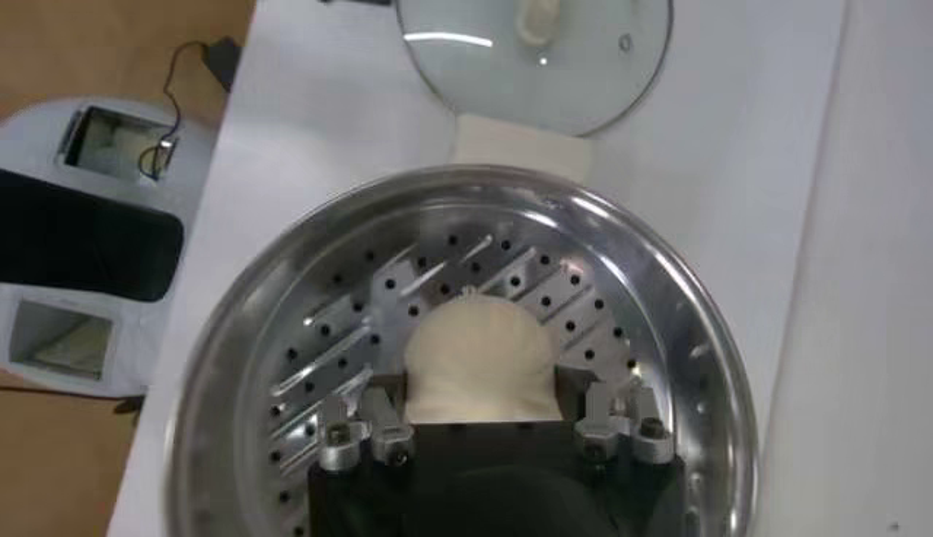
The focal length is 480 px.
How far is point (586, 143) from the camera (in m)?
0.280
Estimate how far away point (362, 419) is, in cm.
16.5
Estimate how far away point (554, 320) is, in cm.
31.7
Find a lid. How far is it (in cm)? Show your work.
Pixel: (545, 64)
Edge pixels: (417, 67), (659, 67)
Apparent size = 659 - 417 = 242 px
True size ≈ 24.9 cm
Distance = focal length * true size / apparent size = 480 * 24.9 / 242 = 49.4 cm
